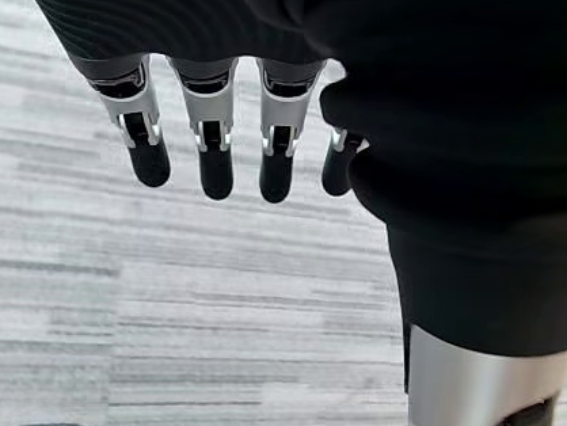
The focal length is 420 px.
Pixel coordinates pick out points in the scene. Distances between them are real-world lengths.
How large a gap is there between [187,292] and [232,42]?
0.55 metres

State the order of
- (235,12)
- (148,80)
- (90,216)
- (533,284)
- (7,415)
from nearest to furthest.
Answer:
(533,284), (235,12), (148,80), (7,415), (90,216)

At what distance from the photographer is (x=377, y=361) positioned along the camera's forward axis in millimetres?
676

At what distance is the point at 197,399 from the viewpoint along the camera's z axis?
554 mm

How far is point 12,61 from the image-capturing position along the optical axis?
2.098 ft

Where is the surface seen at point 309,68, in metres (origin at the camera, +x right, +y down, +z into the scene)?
(0.008, -0.043, 0.137)

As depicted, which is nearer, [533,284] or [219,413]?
[533,284]

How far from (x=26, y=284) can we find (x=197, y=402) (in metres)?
0.28

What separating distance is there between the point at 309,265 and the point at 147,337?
0.28m

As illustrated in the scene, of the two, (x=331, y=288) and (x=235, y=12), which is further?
(x=331, y=288)

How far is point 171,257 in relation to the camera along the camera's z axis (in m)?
0.61

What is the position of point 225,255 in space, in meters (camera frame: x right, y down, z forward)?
(-0.089, 0.066, 0.645)

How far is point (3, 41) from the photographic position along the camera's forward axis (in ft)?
2.12

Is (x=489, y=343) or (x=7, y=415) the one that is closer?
(x=489, y=343)

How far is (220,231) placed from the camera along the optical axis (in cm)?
65.7

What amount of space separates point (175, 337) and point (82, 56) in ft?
1.73

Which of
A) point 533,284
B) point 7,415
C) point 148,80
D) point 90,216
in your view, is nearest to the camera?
point 533,284

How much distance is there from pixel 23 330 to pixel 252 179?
404 millimetres

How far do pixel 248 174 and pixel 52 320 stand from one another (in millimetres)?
372

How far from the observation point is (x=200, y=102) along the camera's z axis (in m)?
0.16

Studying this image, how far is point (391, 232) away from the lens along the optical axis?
70 millimetres

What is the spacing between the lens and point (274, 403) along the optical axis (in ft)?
1.94

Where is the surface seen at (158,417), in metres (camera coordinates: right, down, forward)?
(-0.169, 0.275, 0.528)
